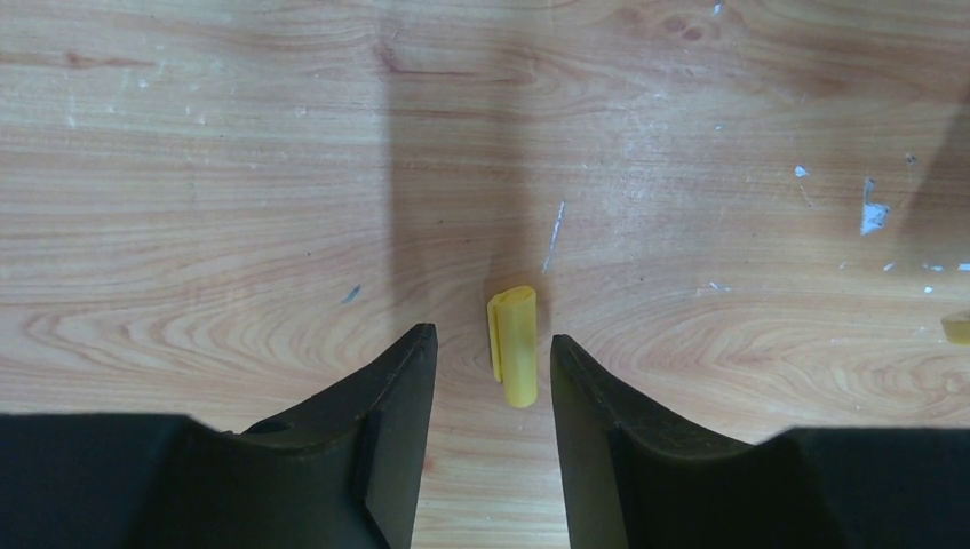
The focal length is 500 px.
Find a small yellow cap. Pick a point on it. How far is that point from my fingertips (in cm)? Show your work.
Where the fingertips would meet: at (491, 341), depth ~ 14.9 cm
Small yellow cap: at (514, 332), depth ~ 15.0 cm
Forward = object depth - fingertip depth = 15.0 - 14.9 = 0.1 cm
Right of the fingertips ~ 0.7 cm
Down from the fingertips ~ -0.3 cm
Straight-line distance = sqrt(forward**2 + right**2 + down**2) = sqrt(0.1**2 + 0.7**2 + (-0.3)**2) = 0.8 cm
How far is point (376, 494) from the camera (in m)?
0.077
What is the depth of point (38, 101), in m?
0.124
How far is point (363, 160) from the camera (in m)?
0.133
